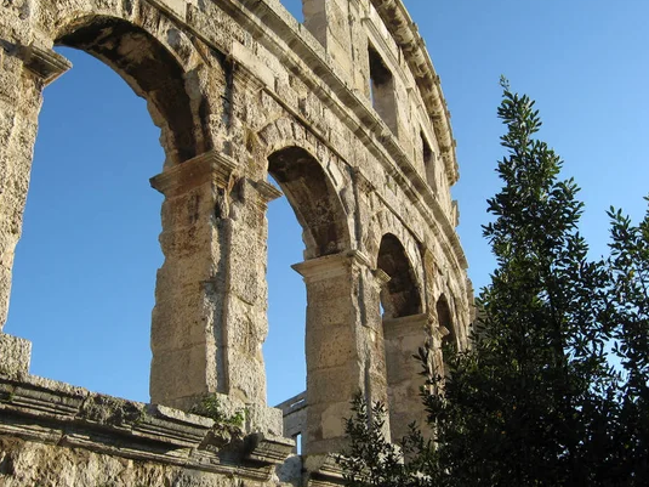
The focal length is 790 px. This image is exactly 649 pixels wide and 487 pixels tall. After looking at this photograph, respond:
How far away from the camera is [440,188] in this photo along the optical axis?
13.2 metres

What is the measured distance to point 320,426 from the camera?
6.97m

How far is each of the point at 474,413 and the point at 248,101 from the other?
381 cm

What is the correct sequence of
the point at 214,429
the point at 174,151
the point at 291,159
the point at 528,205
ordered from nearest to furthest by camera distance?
the point at 528,205 → the point at 214,429 → the point at 174,151 → the point at 291,159

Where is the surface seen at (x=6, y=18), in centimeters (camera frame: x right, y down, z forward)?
(-191, -135, 472)

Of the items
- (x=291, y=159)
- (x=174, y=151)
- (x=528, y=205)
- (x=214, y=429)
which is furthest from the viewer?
(x=291, y=159)

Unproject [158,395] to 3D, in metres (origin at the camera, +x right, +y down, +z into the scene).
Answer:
(-1.14, 1.04, 5.44)

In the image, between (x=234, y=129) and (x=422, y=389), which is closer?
(x=422, y=389)

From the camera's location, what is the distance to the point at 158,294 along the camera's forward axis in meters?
5.78

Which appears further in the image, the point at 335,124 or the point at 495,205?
the point at 335,124

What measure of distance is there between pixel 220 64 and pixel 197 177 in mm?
1145

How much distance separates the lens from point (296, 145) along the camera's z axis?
24.1ft

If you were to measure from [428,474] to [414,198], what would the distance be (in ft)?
21.6

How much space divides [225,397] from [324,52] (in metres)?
4.44

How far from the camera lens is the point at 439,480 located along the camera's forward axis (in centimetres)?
372

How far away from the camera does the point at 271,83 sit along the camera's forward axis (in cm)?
720

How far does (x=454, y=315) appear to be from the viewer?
1144cm

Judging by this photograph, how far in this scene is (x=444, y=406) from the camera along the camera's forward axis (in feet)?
13.3

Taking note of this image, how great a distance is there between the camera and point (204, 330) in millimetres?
5443

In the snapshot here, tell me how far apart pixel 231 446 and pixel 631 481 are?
272 centimetres

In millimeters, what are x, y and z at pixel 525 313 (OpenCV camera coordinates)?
(982, 343, 3887)

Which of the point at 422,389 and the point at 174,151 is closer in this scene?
the point at 422,389

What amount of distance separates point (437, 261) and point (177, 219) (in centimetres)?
570
